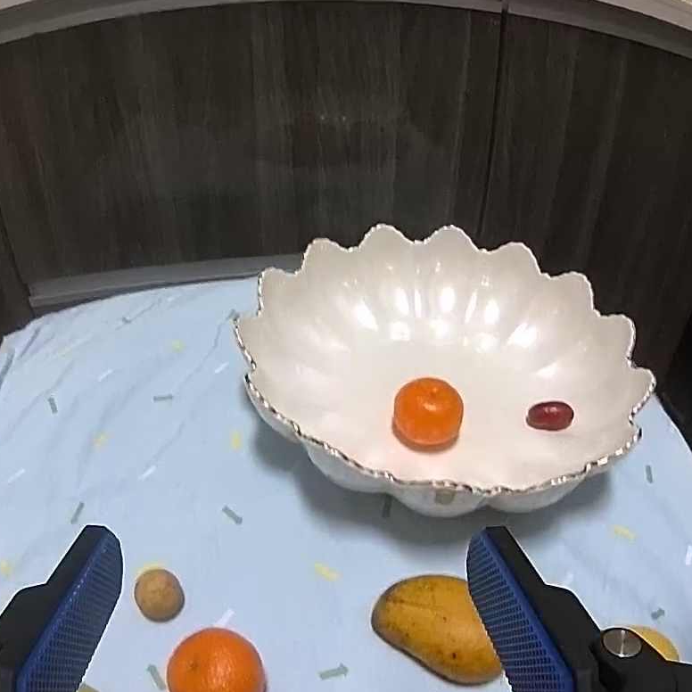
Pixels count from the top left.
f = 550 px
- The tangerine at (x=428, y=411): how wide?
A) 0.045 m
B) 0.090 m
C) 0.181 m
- A
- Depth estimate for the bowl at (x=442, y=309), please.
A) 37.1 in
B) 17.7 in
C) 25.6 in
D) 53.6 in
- B
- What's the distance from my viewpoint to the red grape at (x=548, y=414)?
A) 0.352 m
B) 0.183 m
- A
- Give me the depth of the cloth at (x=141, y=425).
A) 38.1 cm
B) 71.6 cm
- A
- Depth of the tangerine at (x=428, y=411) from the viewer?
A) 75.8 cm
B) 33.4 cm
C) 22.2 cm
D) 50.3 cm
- B
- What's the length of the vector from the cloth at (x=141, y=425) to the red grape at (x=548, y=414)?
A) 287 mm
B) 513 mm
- A
